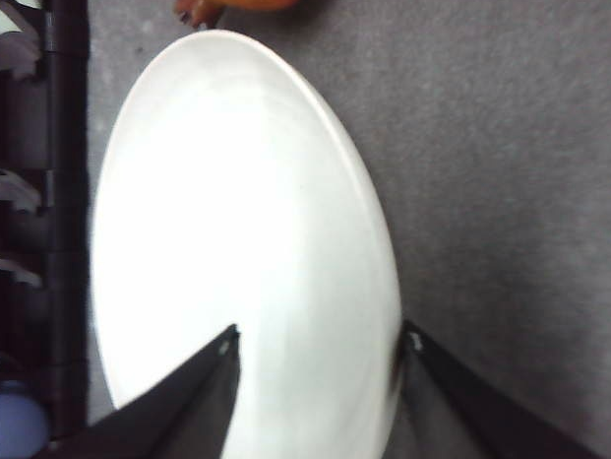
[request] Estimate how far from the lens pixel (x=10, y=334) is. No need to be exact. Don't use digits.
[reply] Thirty-four centimetres.
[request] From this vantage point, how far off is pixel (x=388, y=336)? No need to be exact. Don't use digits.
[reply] Twelve centimetres.
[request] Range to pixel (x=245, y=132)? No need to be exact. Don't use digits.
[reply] Nineteen centimetres.
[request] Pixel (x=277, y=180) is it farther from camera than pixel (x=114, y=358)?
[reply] No.
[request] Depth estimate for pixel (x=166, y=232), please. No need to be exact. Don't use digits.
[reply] Twenty-four centimetres.
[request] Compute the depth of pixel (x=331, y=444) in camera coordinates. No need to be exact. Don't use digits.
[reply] Sixteen centimetres.
